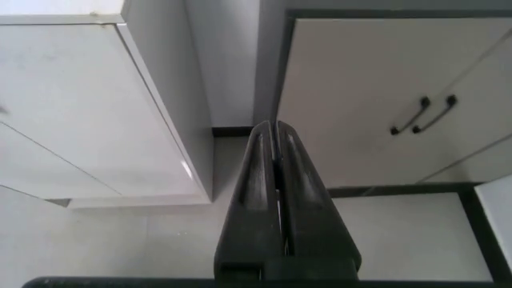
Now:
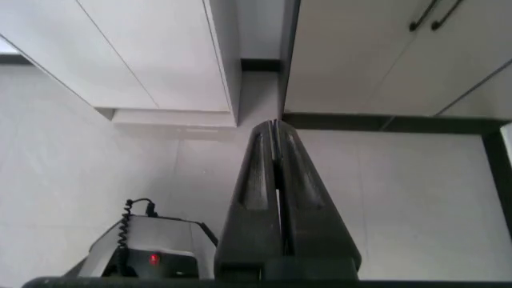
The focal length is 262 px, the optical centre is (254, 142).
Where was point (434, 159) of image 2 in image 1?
[417, 222]
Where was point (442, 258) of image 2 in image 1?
out of view
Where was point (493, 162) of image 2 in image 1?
[473, 221]
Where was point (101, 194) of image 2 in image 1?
out of view
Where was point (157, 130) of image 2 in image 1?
[122, 211]
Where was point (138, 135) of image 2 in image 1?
[100, 220]
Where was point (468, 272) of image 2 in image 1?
out of view
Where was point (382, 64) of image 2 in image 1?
[360, 154]
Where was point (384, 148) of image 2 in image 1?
[367, 214]
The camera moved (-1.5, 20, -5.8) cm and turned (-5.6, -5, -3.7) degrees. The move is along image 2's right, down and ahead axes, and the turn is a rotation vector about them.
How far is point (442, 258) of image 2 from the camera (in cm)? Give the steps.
Match in image 1: out of view, so can't triangulate
Estimated depth ≈ 96.6 cm
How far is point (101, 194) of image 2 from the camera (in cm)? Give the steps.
Match in image 1: out of view, so can't triangulate
Estimated depth ≈ 109.7 cm
